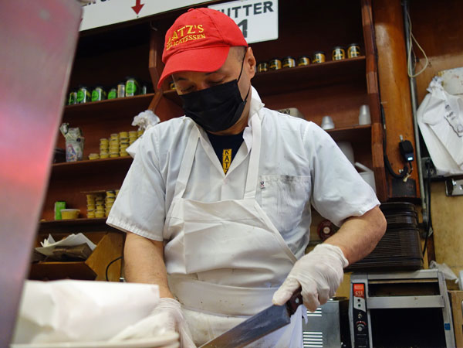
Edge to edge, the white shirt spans fifty-seven centimetres.
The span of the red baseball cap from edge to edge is fifteen centimetres.
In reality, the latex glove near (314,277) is ten centimetres wide.
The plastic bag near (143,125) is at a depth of two hundred eighty-seven centimetres.
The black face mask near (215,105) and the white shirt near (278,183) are twenty-four centimetres apart.
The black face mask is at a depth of one hundred sixty-five centimetres.
